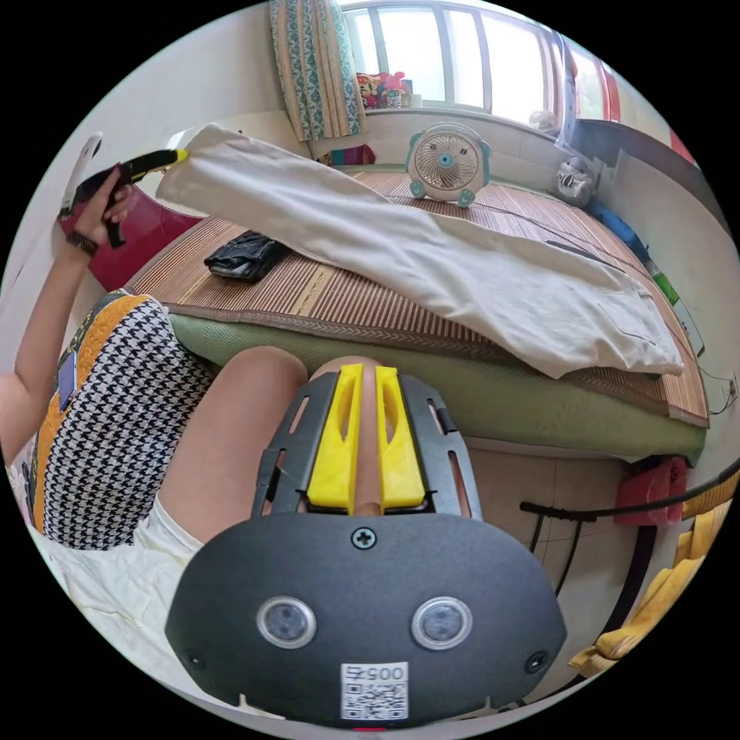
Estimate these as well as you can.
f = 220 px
Input: depth of the surface at (253, 290) relative to the surface at (327, 314), how much more
[cm] Reply in plain English.
Output: About 7.9cm.
Input: does the camera sit more than 78cm from the surface at (250, 344)
Output: no
Input: What depth would a depth sensor at the camera report for the surface at (529, 377)? [cm] Reply in plain English.
Output: The camera is 31.4cm from the surface at (529, 377).
Input: Determine whether the surface at (466, 425) is positioned at a distance of less than 60cm from the camera.
Output: yes
Input: What's the range from the camera to the surface at (239, 243)? [cm] Reply in plain English.
Output: 57.1cm or so.
